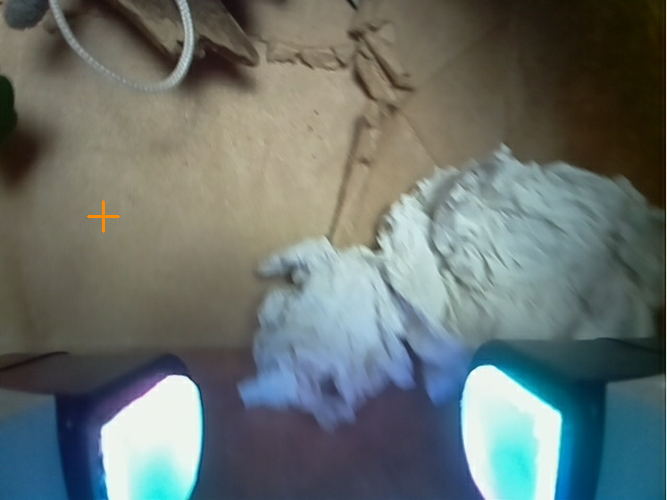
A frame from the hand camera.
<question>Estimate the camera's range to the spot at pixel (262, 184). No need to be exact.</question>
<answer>The spot at pixel (262, 184) sits about 10cm away.</answer>
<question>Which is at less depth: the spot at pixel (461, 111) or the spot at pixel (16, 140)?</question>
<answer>That's the spot at pixel (16, 140).</answer>
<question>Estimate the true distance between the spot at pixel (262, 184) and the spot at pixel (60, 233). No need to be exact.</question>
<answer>It comes to 6cm.</answer>
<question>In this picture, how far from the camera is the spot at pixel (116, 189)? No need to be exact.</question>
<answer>I'd say 9cm.</answer>
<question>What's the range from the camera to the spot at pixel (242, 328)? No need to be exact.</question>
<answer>Maybe 10cm.</answer>
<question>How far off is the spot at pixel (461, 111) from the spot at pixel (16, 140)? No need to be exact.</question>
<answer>Roughly 13cm in a straight line.</answer>
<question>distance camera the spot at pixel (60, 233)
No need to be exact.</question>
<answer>The depth is 9cm.</answer>
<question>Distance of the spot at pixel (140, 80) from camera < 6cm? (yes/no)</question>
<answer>no</answer>
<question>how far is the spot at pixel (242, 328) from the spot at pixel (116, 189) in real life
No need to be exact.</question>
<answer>It's about 5cm.</answer>
